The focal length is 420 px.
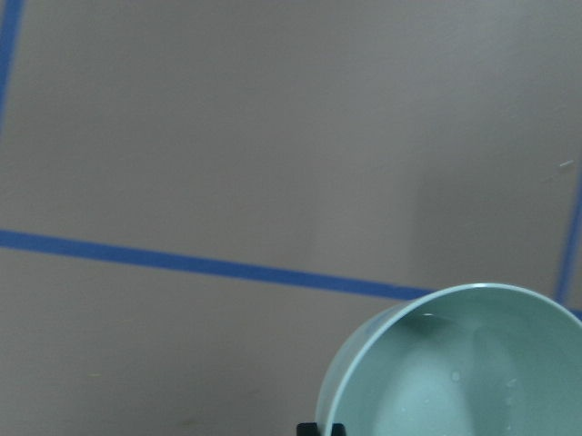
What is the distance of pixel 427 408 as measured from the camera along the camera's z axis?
0.208m

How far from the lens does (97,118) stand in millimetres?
290

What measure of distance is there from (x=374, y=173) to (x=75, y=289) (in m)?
0.236

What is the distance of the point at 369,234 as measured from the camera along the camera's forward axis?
13.20 inches

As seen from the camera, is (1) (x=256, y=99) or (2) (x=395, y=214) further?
(2) (x=395, y=214)

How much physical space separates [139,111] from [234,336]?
0.582 feet

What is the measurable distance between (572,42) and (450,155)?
0.153m

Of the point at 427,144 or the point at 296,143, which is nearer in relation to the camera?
the point at 296,143

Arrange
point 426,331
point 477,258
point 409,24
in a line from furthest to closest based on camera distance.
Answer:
point 477,258 → point 409,24 → point 426,331

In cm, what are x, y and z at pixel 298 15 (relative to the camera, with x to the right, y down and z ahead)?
(0.6, -15.2, 31.4)

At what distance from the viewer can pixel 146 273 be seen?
303mm

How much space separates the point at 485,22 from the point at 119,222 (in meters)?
0.328

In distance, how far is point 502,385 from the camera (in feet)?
0.673

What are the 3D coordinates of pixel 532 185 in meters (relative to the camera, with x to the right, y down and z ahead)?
(0.208, -0.029, 0.363)

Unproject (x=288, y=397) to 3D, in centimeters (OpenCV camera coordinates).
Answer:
(-0.2, 13.9, 32.9)

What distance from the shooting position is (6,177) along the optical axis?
0.281 metres

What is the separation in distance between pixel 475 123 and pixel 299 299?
0.668 feet

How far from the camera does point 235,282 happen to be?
1.036 ft

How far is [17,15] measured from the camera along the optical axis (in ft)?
0.912

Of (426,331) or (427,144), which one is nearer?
(426,331)

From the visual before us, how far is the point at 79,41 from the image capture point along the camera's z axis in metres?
0.285

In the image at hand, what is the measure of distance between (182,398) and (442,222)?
0.805 ft

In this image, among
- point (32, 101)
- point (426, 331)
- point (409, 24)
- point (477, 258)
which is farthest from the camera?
point (477, 258)
